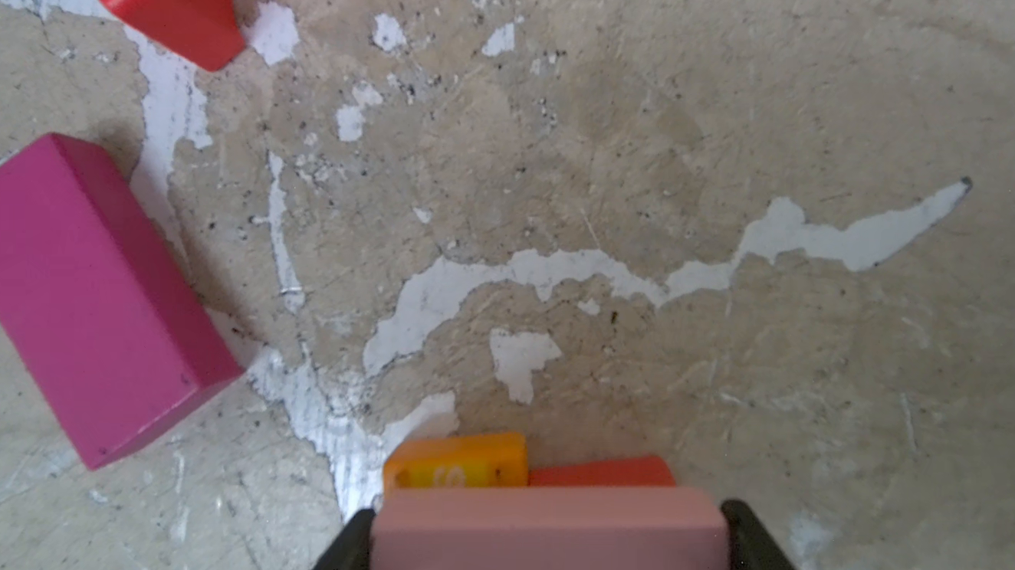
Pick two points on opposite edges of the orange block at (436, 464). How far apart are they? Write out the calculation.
True size ≈ 2.9 cm
Edge pixels: (383, 469), (527, 458)
Size in the image = √((527 − 383)² + (469 − 458)²) = 144 px
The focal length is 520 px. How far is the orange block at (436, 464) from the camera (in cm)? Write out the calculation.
Distance from the camera = focal length × true size / size in the image = 520 × 2.9 / 144 = 10.5 cm
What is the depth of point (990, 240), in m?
0.118
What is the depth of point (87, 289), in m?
0.105
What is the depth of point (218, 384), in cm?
11.0
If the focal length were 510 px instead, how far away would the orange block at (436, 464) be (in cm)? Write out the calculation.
Distance from the camera = focal length × true size / size in the image = 510 × 2.9 / 144 = 10.3 cm
